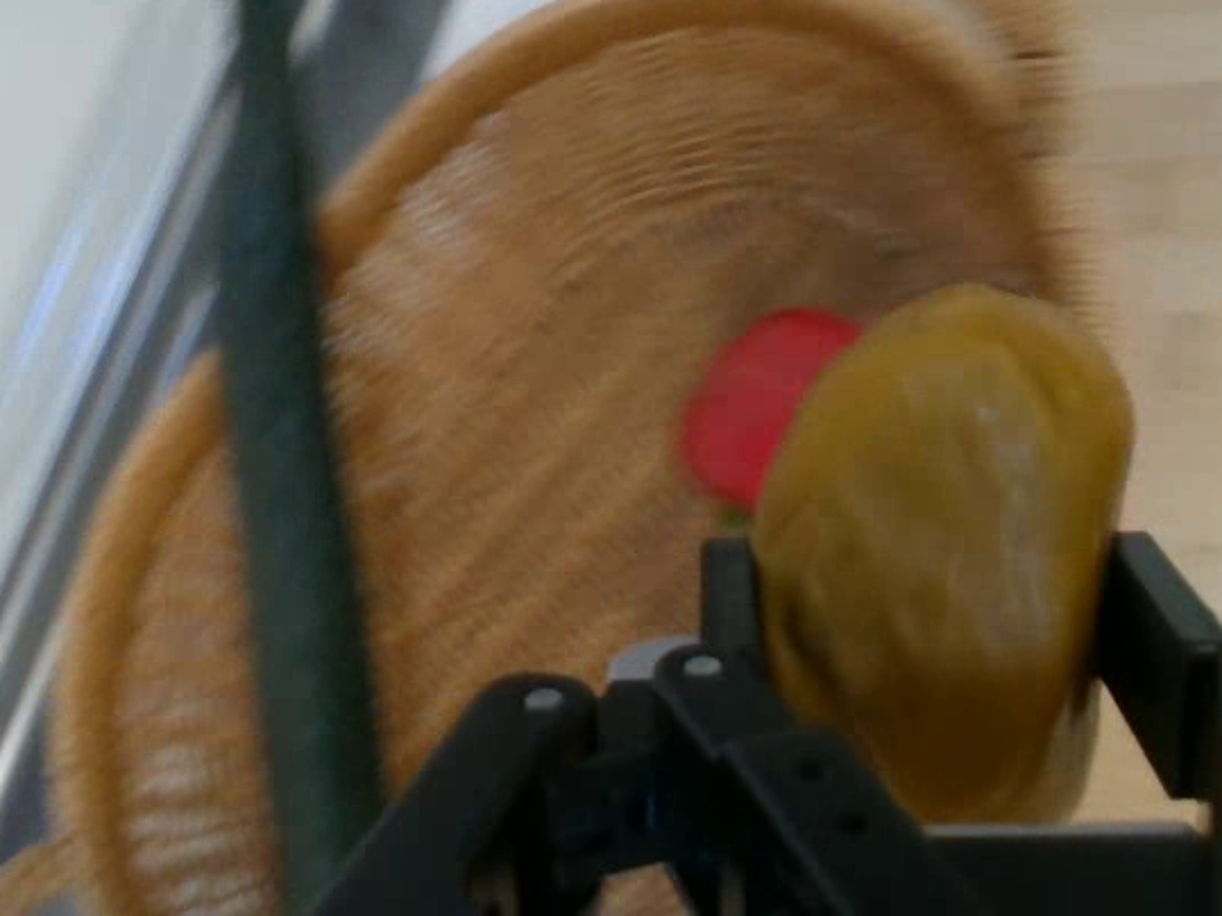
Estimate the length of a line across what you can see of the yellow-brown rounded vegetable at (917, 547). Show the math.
Actual size ≈ 4.2 cm
Edge pixels: (756, 527), (1102, 572)
Apparent size = √((1102 − 756)² + (572 − 527)²) = 349 px
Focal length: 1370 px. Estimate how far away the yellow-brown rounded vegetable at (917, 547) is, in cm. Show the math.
Depth = focal length × actual size / apparent size = 1370 × 4.2 / 349 = 16.5 cm
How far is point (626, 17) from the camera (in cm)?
43.2
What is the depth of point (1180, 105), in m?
0.425
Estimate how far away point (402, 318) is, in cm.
48.5
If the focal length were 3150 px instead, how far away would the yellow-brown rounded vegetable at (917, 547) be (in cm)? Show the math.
Depth = focal length × actual size / apparent size = 3150 × 4.2 / 349 = 37.9 cm
